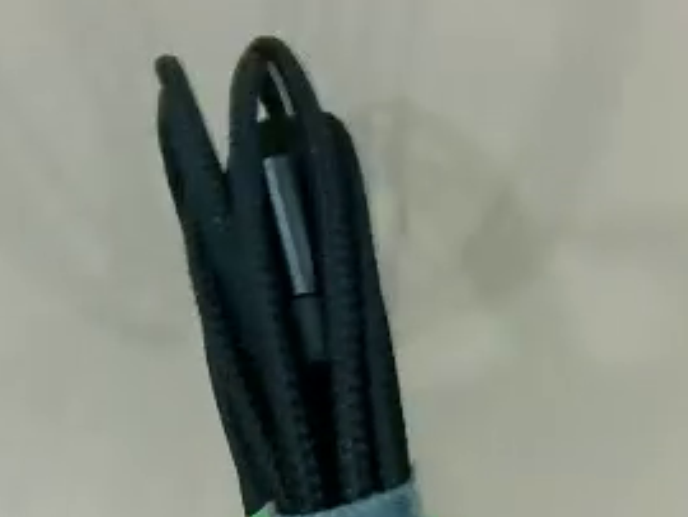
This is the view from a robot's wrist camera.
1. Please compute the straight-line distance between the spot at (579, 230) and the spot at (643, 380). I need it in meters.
0.058 m
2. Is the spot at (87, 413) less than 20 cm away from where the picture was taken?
no
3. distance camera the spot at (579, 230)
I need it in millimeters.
281 mm
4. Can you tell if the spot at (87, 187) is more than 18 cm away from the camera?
yes
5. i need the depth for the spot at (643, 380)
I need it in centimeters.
29.5 cm
